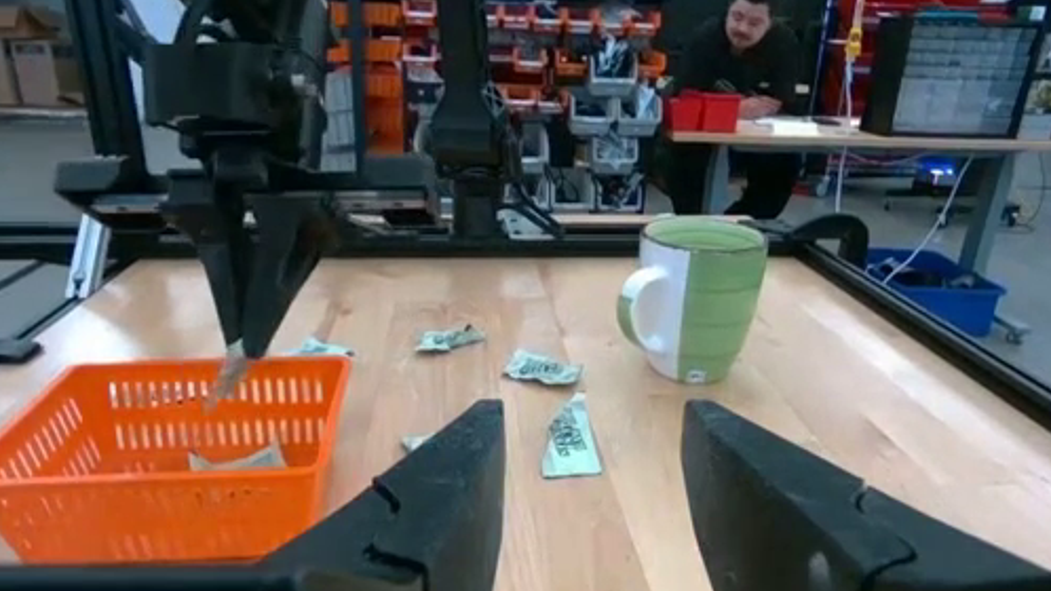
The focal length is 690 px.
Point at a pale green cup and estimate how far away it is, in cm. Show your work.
Pixel: (693, 288)
Opposite edges: (664, 374), (715, 219)
Apparent size = √((715 - 664)² + (374 - 219)²) = 163 px
Physical size ≈ 11.7 cm
Distance = focal length × physical size / apparent size = 690 × 11.7 / 163 = 49.5 cm
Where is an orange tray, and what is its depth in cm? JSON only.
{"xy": [83, 486], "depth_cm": 27.9}
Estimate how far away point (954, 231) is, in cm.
329.6
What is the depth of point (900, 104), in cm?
226.6
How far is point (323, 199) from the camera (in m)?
0.334
